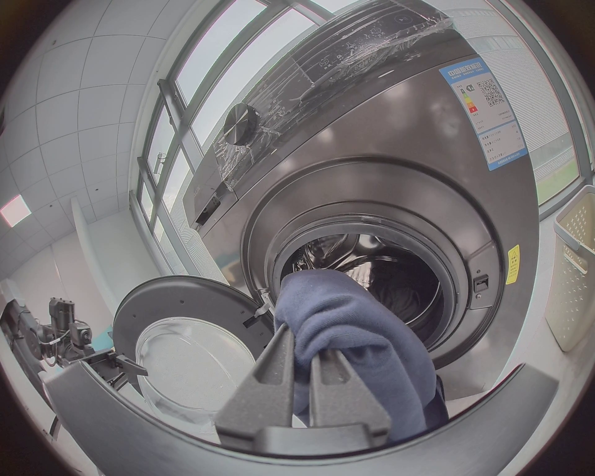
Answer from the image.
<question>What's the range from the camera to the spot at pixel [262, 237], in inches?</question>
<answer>10.9 in</answer>
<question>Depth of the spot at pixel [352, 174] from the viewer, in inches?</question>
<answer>6.6 in</answer>
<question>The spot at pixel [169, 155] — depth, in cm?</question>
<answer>154.8 cm</answer>
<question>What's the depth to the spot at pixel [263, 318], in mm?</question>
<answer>331 mm</answer>
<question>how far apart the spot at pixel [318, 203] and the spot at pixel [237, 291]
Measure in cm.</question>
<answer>26.1 cm</answer>
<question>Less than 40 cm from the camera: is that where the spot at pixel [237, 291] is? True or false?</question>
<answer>True</answer>
